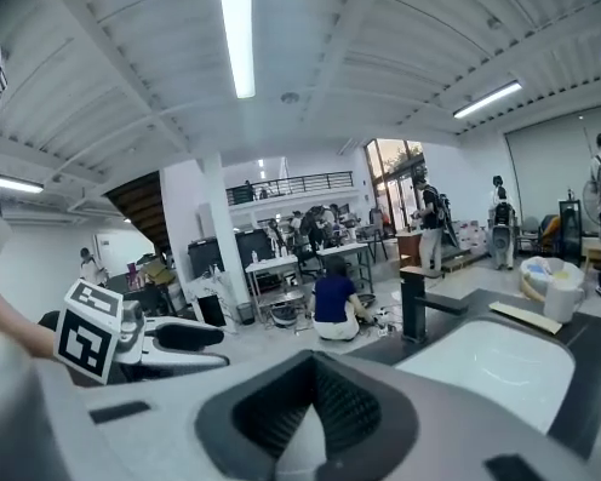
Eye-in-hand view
camera-to-spot at pixel column 298, row 126 distance (meters)	2.72
estimated depth of the spot at pixel column 376, row 234 (meters)	3.18
depth at the spot at pixel column 428, row 109 (meters)	2.39
nearer to lens (the spot at pixel column 381, row 104 / the spot at pixel column 192, row 217)	spot at pixel column 381, row 104
camera depth of the spot at pixel column 179, row 162 (meters)	2.46
